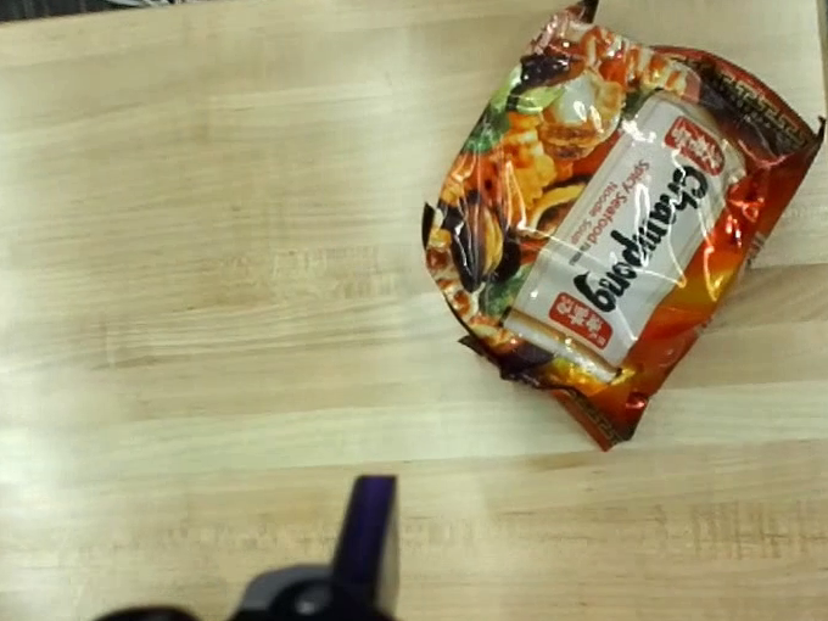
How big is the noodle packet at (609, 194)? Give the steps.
True size: about 16.3 cm
Edges: (494, 363), (706, 54)
Size in pixels = sqrt((706 - 494)^2 + (363 - 54)^2) = 375 px
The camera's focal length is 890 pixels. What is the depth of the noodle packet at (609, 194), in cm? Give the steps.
Distance from the camera = focal length * true size / size in pixels = 890 * 16.3 / 375 = 38.7 cm
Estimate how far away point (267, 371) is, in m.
0.43
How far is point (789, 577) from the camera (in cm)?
40.1
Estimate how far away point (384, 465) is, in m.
0.42
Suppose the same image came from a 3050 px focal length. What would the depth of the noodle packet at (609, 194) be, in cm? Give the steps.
Distance from the camera = focal length * true size / size in pixels = 3050 * 16.3 / 375 = 132.6 cm
